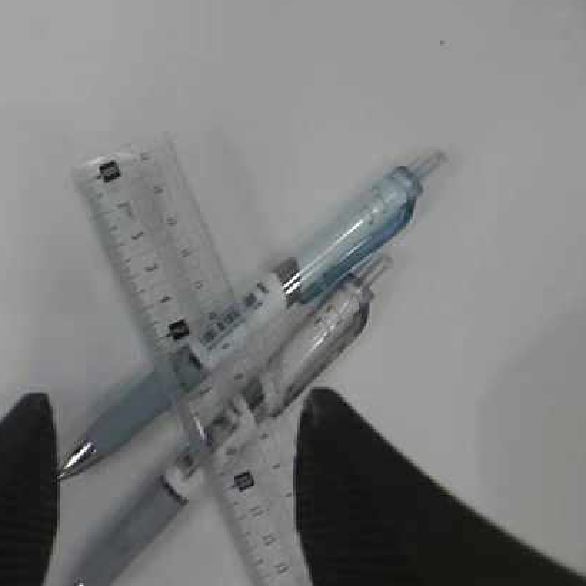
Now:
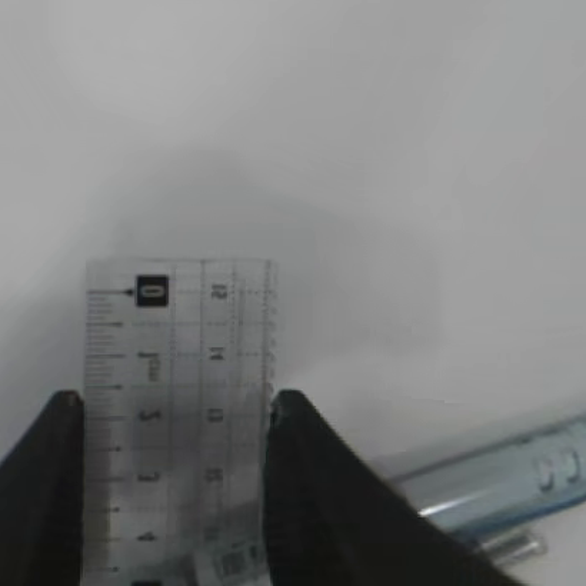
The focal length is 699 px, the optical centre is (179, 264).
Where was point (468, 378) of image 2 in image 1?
[307, 181]
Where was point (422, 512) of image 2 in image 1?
[308, 264]
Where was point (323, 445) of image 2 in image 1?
on the gripper
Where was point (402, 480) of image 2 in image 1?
[295, 254]
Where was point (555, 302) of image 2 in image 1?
[337, 118]
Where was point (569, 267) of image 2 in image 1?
[336, 95]
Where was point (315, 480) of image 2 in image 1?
on the gripper
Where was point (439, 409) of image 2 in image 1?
[299, 205]
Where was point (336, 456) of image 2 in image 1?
on the gripper
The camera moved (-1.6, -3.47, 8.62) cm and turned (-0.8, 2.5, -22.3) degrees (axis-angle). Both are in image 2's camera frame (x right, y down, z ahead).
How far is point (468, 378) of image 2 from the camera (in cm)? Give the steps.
In image 1: (307, 181)
Lens distortion: small
Corrected for the turn = (307, 181) rotated by (0.8, -2.5, 22.3) degrees = (300, 221)
Shift in x = 300 - 468 = -168 px
Pixels from centre = 300 - 179 = 121 px
Depth = (focal length * move right - pixels from centre * move ahead) / shift = (699 * (-1.6) - 121 * 8.62) / (-168) = (-1118.4 - 1043.02) / (-168) = -2161.42 / (-168) = 12.9 cm
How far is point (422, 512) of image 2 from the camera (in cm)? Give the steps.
In image 1: (308, 264)
Lens distortion: small
Corrected for the turn = (308, 264) rotated by (0.8, -2.5, 22.3) degrees = (270, 297)
Shift in y = 297 - 512 = -215 px
Pixels from centre = 297 - 264 = 33 px
Depth = (focal length * move down - pixels from centre * move ahead) / shift = (699 * (-3.47) - 33 * 8.62) / (-215) = (-2425.53 - 284.46) / (-215) = -2709.99 / (-215) = 12.6 cm
